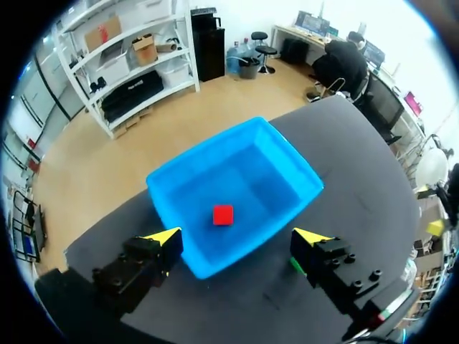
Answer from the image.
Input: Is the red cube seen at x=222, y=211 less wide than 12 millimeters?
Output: nope
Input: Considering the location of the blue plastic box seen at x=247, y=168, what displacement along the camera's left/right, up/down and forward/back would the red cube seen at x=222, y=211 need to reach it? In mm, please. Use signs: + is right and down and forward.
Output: +43, -68, +67
